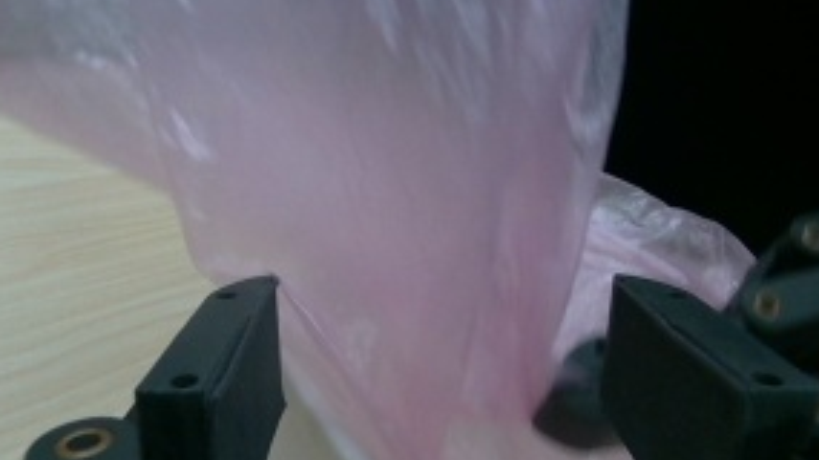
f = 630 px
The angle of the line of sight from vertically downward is 57 degrees.
